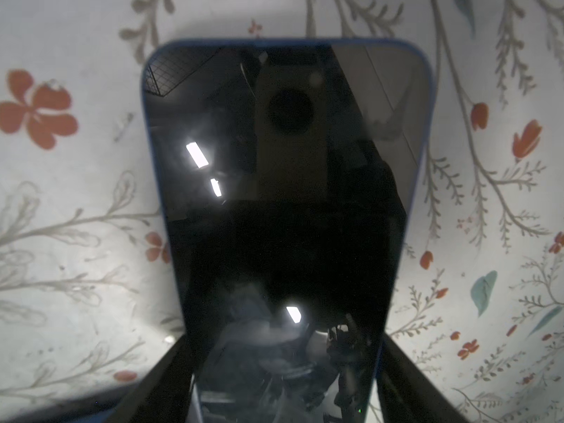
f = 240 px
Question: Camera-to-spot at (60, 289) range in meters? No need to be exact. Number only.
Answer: 0.08

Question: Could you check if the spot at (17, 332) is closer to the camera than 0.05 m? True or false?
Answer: False

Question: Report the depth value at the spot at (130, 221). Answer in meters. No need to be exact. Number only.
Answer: 0.07

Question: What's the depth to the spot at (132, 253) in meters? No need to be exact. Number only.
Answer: 0.08

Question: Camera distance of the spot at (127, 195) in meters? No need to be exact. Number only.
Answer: 0.07

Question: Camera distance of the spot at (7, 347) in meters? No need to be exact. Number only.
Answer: 0.08

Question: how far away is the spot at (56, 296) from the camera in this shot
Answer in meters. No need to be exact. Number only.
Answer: 0.08

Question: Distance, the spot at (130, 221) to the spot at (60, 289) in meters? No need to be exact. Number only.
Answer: 0.03

